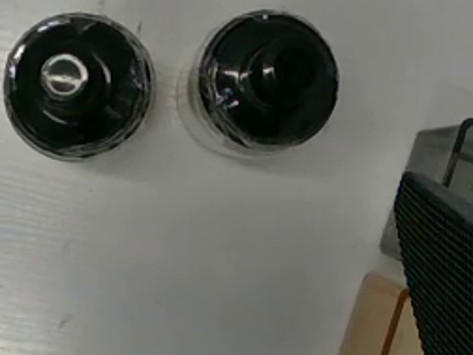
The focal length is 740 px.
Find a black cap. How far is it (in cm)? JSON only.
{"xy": [79, 72], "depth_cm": 26.9}
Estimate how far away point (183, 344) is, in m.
0.385
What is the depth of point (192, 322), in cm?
38.7
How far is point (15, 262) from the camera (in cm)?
37.8
